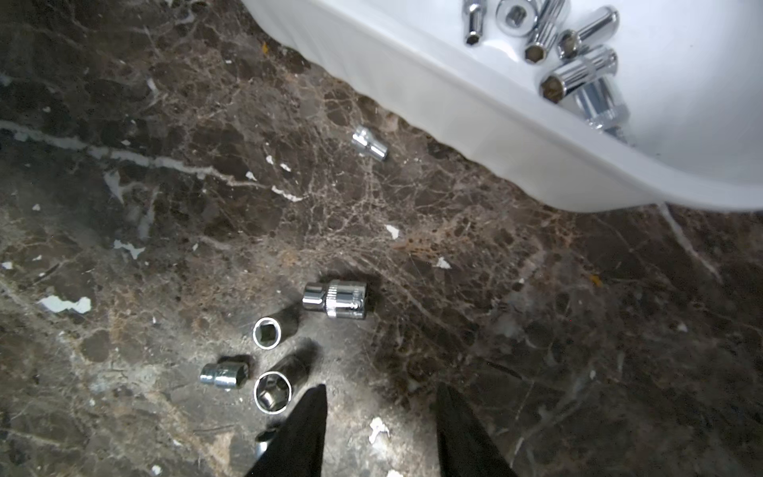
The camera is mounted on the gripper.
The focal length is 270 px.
What sign is the short socket seen at (226, 375)'s horizontal offset from centre if leftward counts as positive, negative or positive?
Positive.
If the photo is revealed on screen with a downward wipe, which of the thin socket seen at (337, 299) or the long chrome socket seen at (600, 27) shows up first?
The long chrome socket.
Viewing the camera frame through a mirror by mistake, on which side of the gripper would the short socket seen at (226, 375) seem to be, left or right?
Right.
Which side of the thin socket seen at (337, 299) is the midpoint between the long chrome socket seen at (600, 27) and the thin socket seen at (337, 299), right or left?
Right.
To blur out the long chrome socket seen at (600, 27) for privacy, which half of the image can stay sharp, left or right?
Left.
